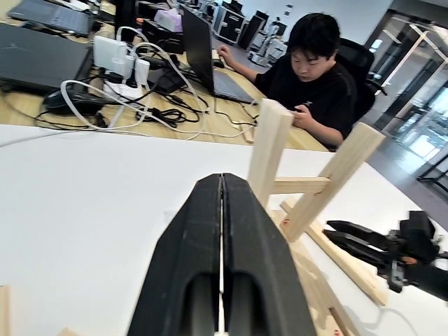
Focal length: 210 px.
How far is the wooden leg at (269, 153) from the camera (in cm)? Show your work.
Actual span: about 3.0 cm
Edge pixels: (252, 150), (280, 156)
Span in pixels = sqrt((280 - 252)^2 + (156 - 150)^2) = 29 px
Depth = focal length * actual span / span in pixels = 210 * 3.0 / 29 = 21.7 cm
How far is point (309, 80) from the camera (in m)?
0.979
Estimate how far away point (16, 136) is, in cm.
34.2
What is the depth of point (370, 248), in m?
0.273
